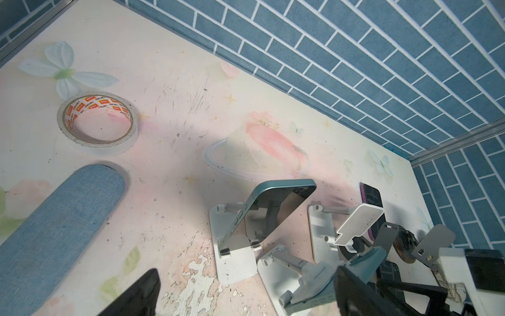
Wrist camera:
the tape roll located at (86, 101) left/right of gripper - Left
left or right from the jaws to the white stand located at (235, 266) - Left
wrist cam up-down from the gripper's centerline to the tape roll - Up 5.9 cm
finger-to-phone located at (276, 198) gap - 8.3 cm
end effector to the white stand located at (235, 266) axial - 12.6 cm
the tape roll observed depth - 26.8 cm
